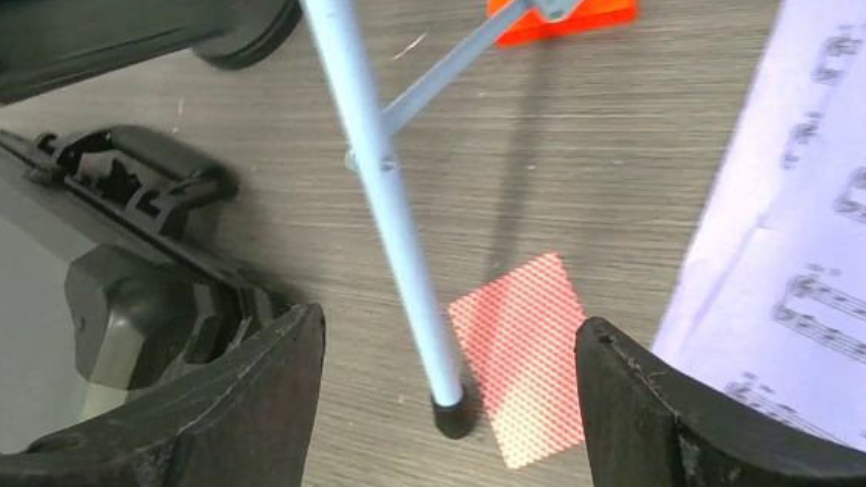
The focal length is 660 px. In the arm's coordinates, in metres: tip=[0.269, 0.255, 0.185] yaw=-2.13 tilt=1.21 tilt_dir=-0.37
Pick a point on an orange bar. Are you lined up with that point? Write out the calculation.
Orange bar: pixel (610, 6)
Where the gripper would land if lowered vertically: (624, 389)
Gap right in the picture ~ 0.010 m (as if seen from straight overhead; perspective puts the point's pixel left of the landing spot)
Gap up in the picture ~ 0.183 m
Picture right, in the arm's axes = (cos(yaw), sin(yaw)) = (cos(-2.13), sin(-2.13)) = (-0.531, -0.848)
Picture up, in the arm's axes = (-sin(yaw), cos(yaw)) = (0.848, -0.531)
Move = gap right * picture right + gap up * picture up = 0.010 * (-0.531, -0.848) + 0.183 * (0.848, -0.531) = (0.150, -0.106) m
New position = tip + move = (0.269, 0.255) + (0.150, -0.106) = (0.419, 0.149) m
Distance to move = sqrt(0.150**2 + (-0.106)**2) = 0.184 m
Lined up (within 0.02 m)? 0.184 >= 0.02, so no
